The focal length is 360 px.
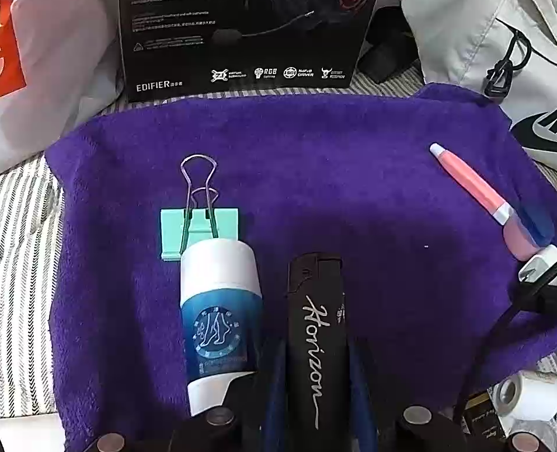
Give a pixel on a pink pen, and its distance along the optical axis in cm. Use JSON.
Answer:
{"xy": [474, 187], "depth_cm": 24.3}

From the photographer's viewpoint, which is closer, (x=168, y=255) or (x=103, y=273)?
(x=103, y=273)

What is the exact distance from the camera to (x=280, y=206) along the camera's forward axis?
218mm

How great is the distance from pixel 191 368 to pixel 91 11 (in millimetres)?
241

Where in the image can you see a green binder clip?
(199,234)

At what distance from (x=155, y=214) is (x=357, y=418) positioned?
160 mm

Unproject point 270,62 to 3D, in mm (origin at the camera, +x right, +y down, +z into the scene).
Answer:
(-10, -143, 291)

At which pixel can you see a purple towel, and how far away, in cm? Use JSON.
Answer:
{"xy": [351, 155], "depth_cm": 25.5}

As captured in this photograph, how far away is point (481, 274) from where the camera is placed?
0.20 meters

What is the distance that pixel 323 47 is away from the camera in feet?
0.95

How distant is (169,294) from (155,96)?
0.627ft

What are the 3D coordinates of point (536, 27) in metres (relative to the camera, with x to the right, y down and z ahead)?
(0.223, -0.188, 0.223)

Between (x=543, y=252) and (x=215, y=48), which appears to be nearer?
(x=543, y=252)

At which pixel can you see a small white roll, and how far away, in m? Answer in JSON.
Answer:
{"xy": [526, 397], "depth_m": 0.131}

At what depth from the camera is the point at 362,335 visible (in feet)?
0.56

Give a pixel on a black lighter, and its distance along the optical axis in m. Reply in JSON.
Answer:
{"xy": [316, 347], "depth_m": 0.114}

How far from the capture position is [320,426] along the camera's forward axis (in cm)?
10.1

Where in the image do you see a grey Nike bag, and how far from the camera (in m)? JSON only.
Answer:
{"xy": [544, 56], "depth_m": 0.230}

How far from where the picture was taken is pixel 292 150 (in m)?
0.25

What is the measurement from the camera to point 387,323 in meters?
0.18

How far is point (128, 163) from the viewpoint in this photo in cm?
21.1

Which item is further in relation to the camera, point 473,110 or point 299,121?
point 473,110

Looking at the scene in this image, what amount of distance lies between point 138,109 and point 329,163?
5.37 inches
